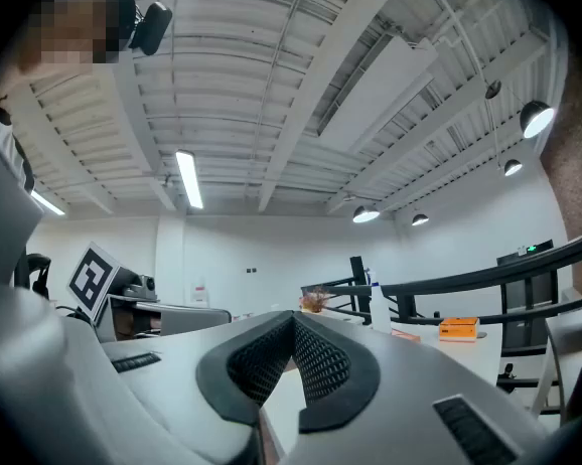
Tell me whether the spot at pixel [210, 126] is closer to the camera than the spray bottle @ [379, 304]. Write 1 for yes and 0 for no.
0
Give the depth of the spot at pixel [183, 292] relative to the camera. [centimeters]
I'd estimate 393.9 centimeters.
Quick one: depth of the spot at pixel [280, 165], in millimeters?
Estimated at 3315 millimeters.
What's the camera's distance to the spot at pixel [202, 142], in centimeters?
274.4 centimeters, roughly.
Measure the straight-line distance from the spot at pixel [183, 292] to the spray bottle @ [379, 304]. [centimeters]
Roughly 512.3 centimeters in a straight line.
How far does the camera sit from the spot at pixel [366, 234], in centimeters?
656.8 centimeters or so.
